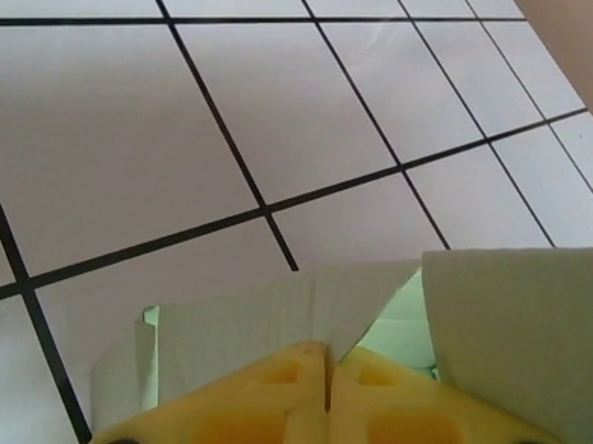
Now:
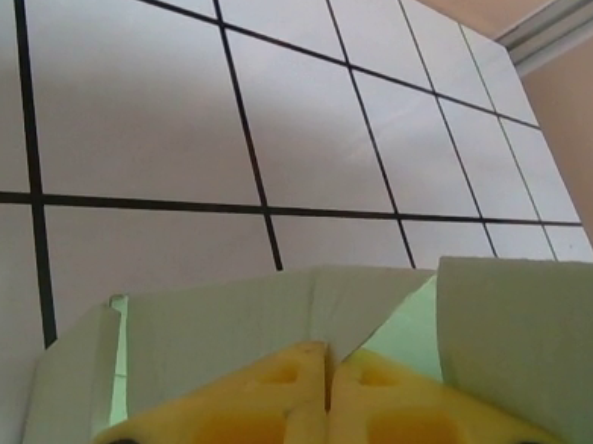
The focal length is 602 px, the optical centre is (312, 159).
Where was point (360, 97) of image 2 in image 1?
[334, 51]
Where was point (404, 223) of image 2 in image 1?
[408, 172]
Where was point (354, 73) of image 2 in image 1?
[321, 26]
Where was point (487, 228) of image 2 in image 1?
[493, 146]
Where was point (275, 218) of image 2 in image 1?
[276, 215]
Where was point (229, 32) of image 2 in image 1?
[180, 27]
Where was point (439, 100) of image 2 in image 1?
[416, 25]
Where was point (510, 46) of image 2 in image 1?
out of view
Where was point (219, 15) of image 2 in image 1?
[164, 12]
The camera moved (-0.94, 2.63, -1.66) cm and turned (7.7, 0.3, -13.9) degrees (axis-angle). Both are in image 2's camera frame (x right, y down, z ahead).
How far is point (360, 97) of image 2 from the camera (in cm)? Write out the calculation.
In image 1: (334, 51)
Lens distortion: small
With the camera's turn undone = (334, 51) rotated by (-7.7, -0.3, 13.9) degrees = (346, 140)
Disparity in y = 140 - 97 = 43 px
Pixels from centre = 140 - 159 = -19 px
Depth = (focal length * move down - pixels from centre * move ahead) / disparity = (602 * 2.63 - (-19) * (-1.66)) / 43 = (1583.26 - 31.54) / 43 = 1551.72 / 43 = 36.1 cm
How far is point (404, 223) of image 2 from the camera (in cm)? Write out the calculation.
In image 1: (408, 172)
Lens distortion: small
With the camera's turn undone = (408, 172) rotated by (-7.7, -0.3, 13.9) degrees = (390, 276)
Disparity in y = 276 - 223 = 53 px
Pixels from centre = 276 - 159 = 117 px
Depth = (focal length * move down - pixels from centre * move ahead) / disparity = (602 * 2.63 - 117 * (-1.66)) / 53 = (1583.26 - (-194.22)) / 53 = 1777.48 / 53 = 33.5 cm
